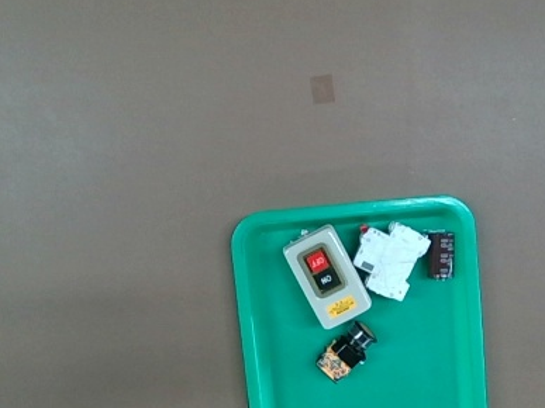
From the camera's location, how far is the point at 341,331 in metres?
0.60

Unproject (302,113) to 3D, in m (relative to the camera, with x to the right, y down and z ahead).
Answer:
(0.033, -0.098, 0.602)

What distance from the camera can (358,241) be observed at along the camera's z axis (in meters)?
0.59

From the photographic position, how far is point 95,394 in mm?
629

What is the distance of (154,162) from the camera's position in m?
0.61

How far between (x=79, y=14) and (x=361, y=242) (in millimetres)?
383

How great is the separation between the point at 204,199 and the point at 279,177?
0.279 feet

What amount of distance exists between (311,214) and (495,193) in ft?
0.68

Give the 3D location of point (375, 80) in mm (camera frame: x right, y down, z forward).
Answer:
(112, -133, 595)

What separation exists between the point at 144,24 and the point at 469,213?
0.40 metres

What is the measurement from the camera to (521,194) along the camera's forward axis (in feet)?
1.93

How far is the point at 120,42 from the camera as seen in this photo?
61.3cm

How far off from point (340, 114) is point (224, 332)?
27.5cm

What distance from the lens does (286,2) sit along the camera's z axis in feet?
1.96

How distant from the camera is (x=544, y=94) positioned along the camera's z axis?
581 millimetres

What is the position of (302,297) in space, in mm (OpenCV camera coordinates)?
(34, 105, 607)

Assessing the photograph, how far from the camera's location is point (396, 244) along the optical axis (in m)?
0.57

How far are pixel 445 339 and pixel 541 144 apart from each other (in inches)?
9.62
